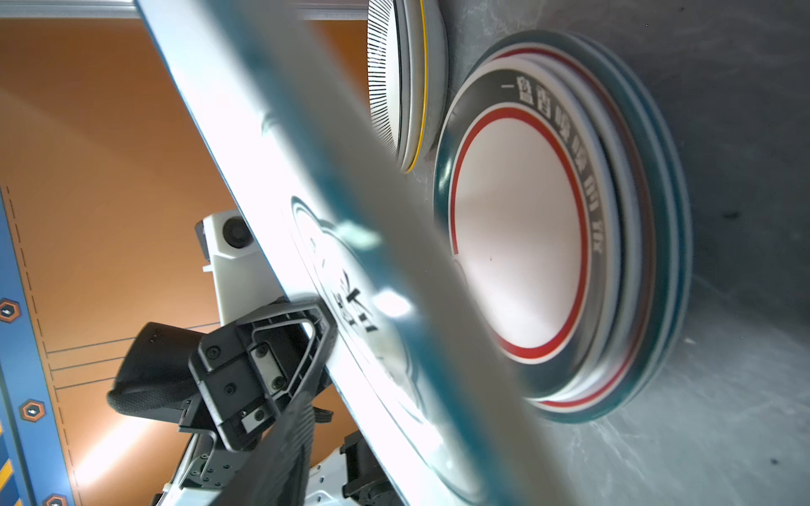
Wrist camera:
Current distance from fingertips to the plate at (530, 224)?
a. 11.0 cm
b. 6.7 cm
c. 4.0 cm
a
